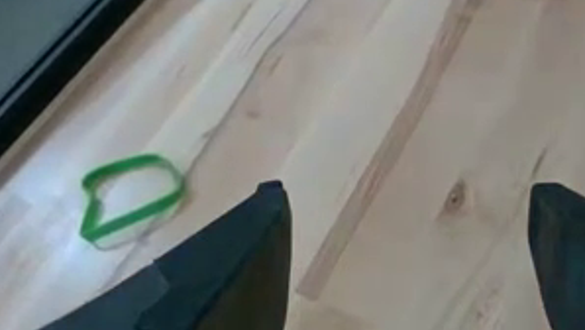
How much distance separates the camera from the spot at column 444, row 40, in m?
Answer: 0.338 meters
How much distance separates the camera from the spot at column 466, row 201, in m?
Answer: 0.281 meters
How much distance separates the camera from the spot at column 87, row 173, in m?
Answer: 0.371 meters
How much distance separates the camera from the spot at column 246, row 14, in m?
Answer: 0.409 meters
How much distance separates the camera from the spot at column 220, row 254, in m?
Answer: 0.080 meters
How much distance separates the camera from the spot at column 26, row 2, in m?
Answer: 2.215 meters
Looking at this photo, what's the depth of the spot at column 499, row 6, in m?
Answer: 0.337 meters
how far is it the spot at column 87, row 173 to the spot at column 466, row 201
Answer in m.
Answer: 0.212 meters
